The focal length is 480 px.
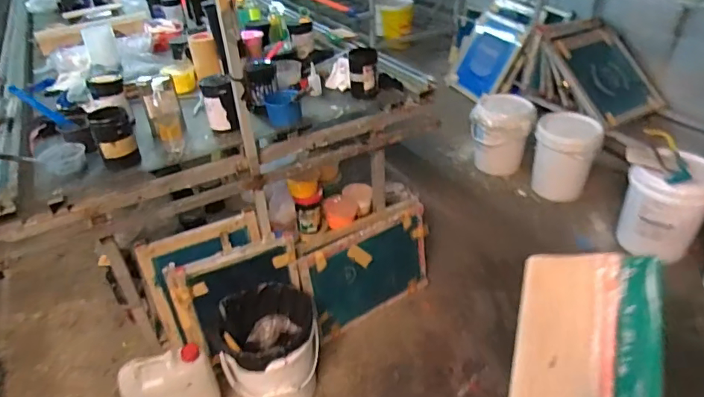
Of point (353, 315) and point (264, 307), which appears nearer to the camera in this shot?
point (264, 307)

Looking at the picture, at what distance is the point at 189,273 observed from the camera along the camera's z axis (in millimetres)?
1542

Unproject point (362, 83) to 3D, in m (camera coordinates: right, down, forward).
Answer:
(0.035, -0.396, 1.647)

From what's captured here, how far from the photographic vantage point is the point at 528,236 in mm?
2207

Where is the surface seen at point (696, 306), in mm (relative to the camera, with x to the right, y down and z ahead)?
(1348, 422, 1874)

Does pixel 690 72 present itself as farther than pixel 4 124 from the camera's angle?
Yes

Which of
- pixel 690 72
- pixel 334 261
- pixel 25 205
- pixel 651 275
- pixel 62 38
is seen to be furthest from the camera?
pixel 690 72

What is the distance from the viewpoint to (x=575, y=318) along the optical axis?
443 millimetres

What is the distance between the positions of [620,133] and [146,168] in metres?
2.138

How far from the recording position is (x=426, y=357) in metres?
1.770

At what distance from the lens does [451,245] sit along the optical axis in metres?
2.190

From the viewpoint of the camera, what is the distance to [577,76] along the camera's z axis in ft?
7.925

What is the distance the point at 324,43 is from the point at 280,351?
1222 millimetres

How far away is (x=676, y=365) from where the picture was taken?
1857mm

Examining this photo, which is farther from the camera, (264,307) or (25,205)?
(264,307)

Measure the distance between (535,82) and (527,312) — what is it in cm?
243.5

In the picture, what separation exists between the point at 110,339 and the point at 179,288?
2.138 ft

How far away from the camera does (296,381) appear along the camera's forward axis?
1508 mm

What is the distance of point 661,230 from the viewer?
1.931 meters

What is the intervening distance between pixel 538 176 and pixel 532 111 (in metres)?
0.335

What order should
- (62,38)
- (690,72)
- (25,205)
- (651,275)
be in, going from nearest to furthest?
(651,275), (25,205), (62,38), (690,72)

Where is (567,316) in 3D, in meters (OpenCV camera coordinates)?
(0.202, 0.111, 0.448)

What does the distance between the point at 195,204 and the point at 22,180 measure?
31.22 inches
